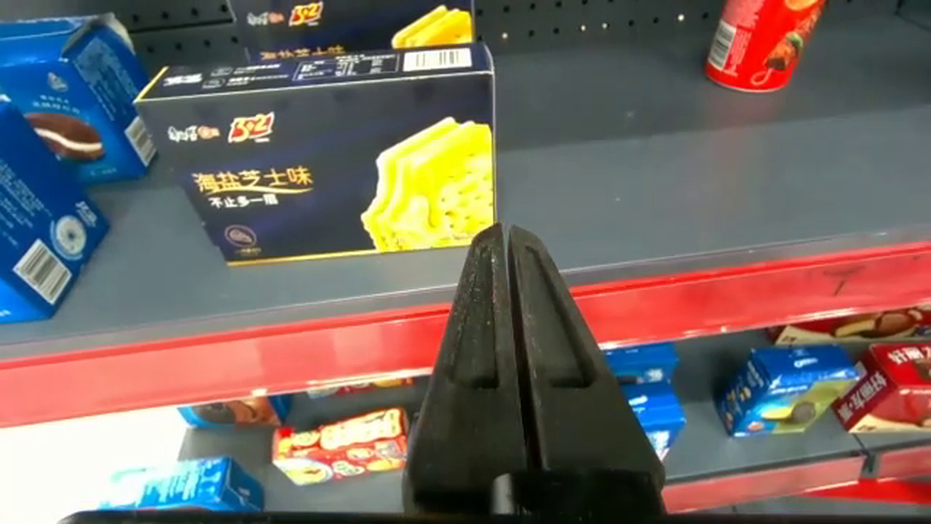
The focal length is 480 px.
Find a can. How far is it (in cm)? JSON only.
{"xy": [764, 26], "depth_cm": 34.7}
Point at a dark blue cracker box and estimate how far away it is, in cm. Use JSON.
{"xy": [73, 73], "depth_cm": 27.5}
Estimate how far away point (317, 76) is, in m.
0.207
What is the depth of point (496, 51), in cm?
44.9
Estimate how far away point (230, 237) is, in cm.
25.3
